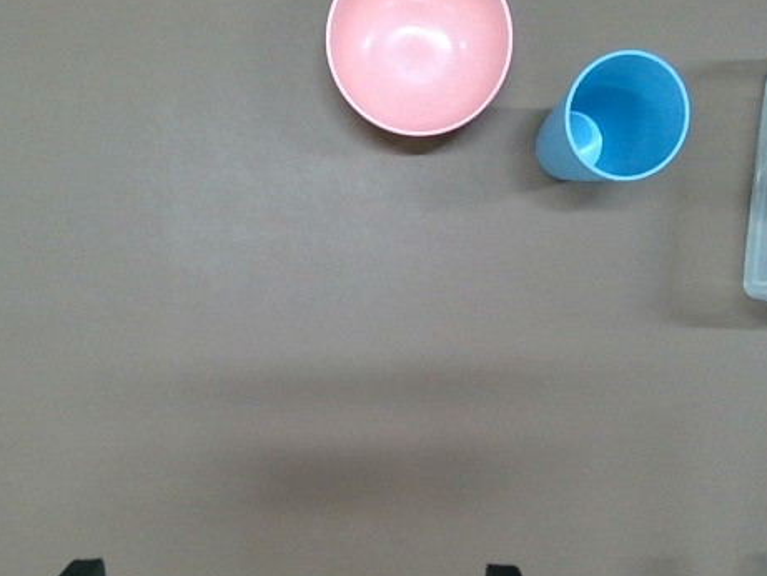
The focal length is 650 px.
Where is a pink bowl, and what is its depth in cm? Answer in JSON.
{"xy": [418, 32], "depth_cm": 49.9}
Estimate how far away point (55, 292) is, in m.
0.531
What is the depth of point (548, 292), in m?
0.539
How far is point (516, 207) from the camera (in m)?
0.530
